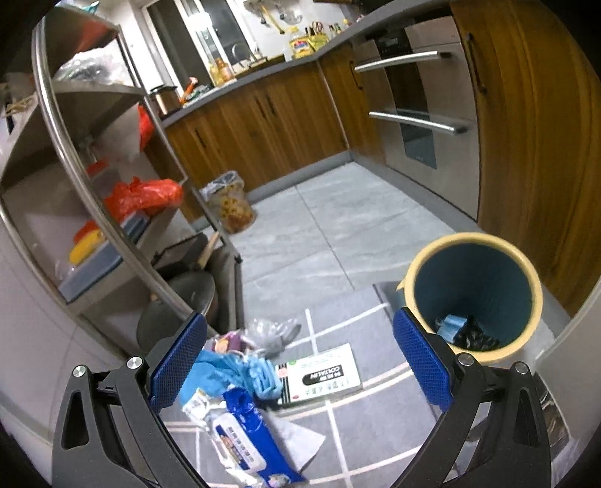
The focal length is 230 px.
deeper object, pixel x=440, y=253 vs pixel x=468, y=180	pixel x=468, y=180
farther from lens, pixel x=339, y=124 or pixel x=300, y=253	pixel x=339, y=124
depth to pixel x=400, y=292	35.0 cm
